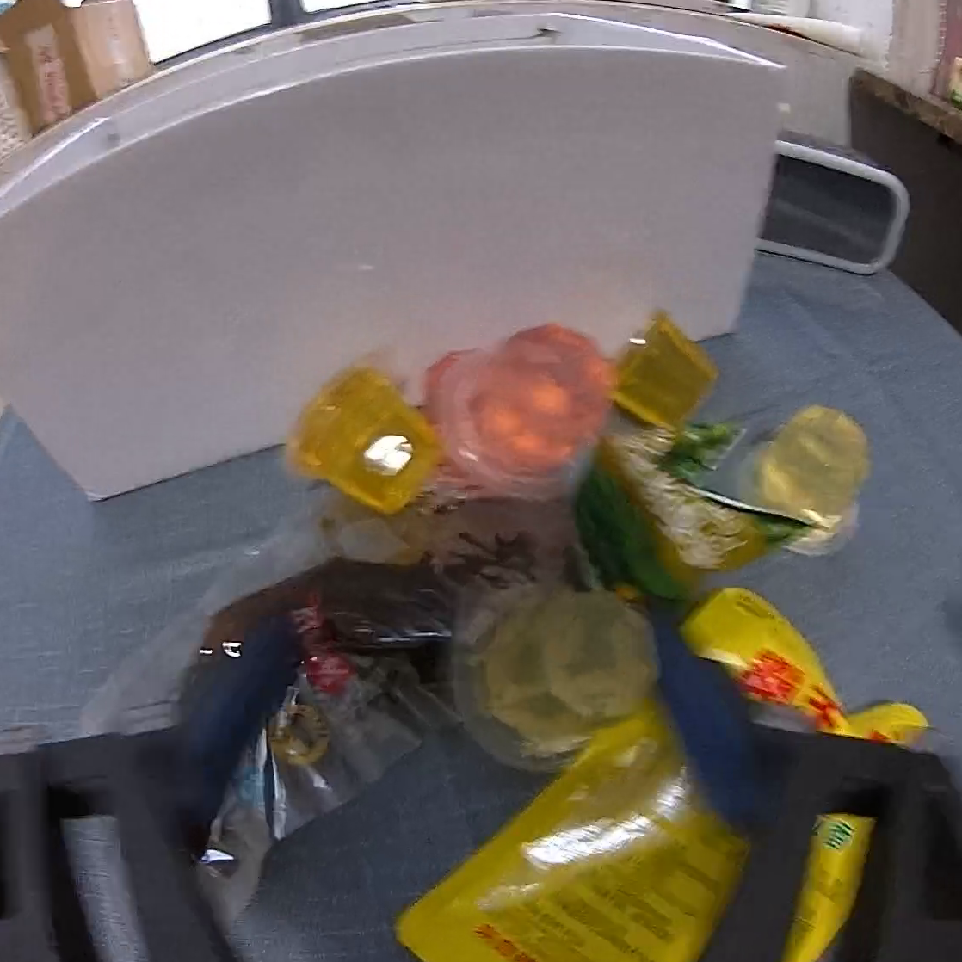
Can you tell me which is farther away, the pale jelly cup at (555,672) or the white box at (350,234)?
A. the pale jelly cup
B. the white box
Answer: B
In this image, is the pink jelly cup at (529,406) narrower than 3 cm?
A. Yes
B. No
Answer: B
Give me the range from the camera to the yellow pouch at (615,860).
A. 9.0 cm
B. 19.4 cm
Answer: A
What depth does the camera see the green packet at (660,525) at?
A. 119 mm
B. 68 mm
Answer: A
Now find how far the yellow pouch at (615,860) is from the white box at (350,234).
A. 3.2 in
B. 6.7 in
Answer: B
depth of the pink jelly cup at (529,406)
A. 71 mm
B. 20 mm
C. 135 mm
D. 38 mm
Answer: C
